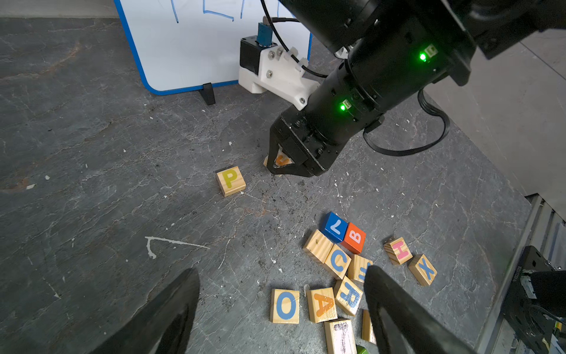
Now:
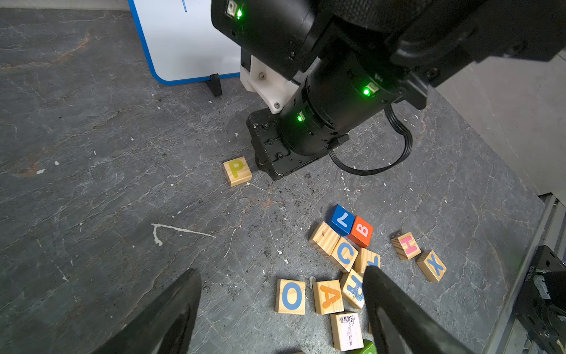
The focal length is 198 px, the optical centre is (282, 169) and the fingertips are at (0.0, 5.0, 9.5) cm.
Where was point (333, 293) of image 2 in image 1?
[327, 301]
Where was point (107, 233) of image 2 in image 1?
[99, 248]
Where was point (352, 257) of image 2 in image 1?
[345, 264]
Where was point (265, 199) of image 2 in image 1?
[259, 208]
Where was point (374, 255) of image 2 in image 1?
[367, 261]
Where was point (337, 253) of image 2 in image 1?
[331, 260]
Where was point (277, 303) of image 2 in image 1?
[271, 313]
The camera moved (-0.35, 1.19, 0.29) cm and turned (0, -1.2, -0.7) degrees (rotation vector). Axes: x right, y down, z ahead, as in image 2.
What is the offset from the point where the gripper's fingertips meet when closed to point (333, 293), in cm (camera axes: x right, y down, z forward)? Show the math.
Same point in image 1: (327, 301)
Lens distortion: small
Without the rotation = (327, 301) rotated by (0, 1.2, 0.7) degrees = (330, 302)
Shift in y = 302 - 293 = 9 px, too small to triangulate
Estimated depth ≈ 22.9 cm
Right of the camera ≈ 6.0 cm
Down from the camera ≈ 13.5 cm
From the fingertips = (right, down, depth) - fingertips = (6.0, 13.5, 22.9) - (0.0, 5.0, 9.5) = (6.0, 8.5, 13.4) cm
Between the fingers? no
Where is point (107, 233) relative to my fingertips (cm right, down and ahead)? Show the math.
Same point in image 1: (99, 248)
Lens distortion: small
Without the rotation = (99, 248) rotated by (0, 1.2, 0.7) degrees = (106, 244)
Shift in y = 244 - 233 = 11 px
Pixels from centre = 244 - 169 = 75 px
Depth = (focal length × move down - pixels from centre × move ahead) / shift = (198 × 1.19 - 75 × 0.29) / 11 = (235.62 - 21.75) / 11 = 213.87 / 11 = 19.4 cm
Right of the camera ≈ -17.2 cm
Down from the camera ≈ 6.0 cm
From the fingertips = (right, down, depth) - fingertips = (-17.2, 6.0, 19.4) - (0.0, 5.0, 9.5) = (-17.2, 1.0, 9.9) cm
Between the fingers? no
